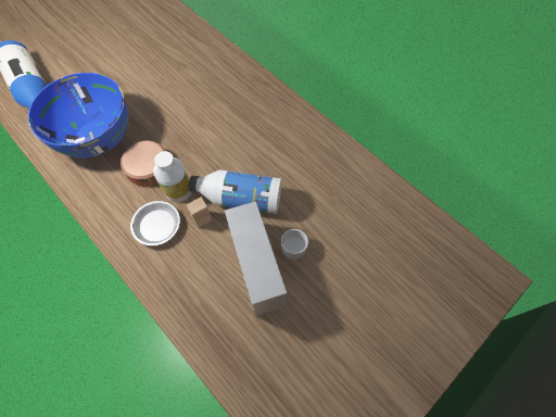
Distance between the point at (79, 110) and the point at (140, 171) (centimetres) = 21.3 cm
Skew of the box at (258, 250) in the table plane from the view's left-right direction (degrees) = 72°
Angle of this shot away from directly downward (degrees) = 26°
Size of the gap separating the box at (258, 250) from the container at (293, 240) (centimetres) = 2.3 cm
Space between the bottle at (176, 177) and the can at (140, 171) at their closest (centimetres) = 1.1 cm
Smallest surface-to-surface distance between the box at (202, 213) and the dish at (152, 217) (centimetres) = 2.0 cm
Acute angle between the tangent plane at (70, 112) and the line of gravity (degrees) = 35°
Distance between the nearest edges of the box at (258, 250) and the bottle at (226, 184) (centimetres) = 1.1 cm
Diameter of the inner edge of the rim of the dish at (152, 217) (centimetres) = 7.9 cm
